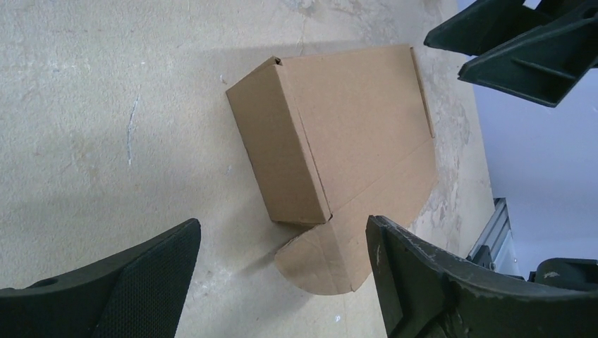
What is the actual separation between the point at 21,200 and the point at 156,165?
55 mm

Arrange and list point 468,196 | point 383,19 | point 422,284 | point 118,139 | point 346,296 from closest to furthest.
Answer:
1. point 422,284
2. point 118,139
3. point 346,296
4. point 383,19
5. point 468,196

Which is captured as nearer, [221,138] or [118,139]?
[118,139]

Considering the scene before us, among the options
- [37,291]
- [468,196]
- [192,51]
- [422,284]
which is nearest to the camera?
[37,291]

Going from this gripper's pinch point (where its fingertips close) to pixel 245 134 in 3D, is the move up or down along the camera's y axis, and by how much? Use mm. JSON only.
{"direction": "up", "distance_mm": 47}

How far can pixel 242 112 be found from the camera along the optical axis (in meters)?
0.188

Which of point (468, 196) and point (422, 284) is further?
point (468, 196)

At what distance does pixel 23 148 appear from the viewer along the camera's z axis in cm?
12.2

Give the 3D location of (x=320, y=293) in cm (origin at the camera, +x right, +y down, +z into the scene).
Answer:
(1.0, 7.1, 17.5)

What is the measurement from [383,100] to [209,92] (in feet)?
0.424

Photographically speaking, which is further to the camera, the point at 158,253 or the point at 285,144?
the point at 285,144

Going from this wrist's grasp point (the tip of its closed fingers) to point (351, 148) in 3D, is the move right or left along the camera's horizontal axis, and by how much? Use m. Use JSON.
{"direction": "right", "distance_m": 0.038}

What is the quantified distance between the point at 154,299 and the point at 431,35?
0.962 ft

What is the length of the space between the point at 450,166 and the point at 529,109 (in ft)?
0.893

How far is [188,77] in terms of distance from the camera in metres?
0.176

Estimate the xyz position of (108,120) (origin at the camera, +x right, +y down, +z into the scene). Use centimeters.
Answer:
(-9.3, -2.4, 14.5)

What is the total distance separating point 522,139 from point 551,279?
32.8cm

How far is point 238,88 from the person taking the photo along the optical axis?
18.3 centimetres

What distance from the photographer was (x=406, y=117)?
259 millimetres

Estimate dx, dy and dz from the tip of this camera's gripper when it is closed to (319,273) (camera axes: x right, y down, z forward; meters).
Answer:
(0.017, 0.034, 0.023)

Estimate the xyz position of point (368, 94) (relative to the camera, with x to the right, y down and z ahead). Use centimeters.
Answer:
(4.7, -5.5, 21.8)

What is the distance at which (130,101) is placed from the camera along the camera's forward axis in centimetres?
15.3

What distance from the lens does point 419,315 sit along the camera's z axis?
100 millimetres

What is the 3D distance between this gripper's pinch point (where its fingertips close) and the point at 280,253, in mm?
30

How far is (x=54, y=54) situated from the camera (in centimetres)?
13.3

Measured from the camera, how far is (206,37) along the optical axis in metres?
0.187

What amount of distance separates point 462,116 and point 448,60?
0.332 ft
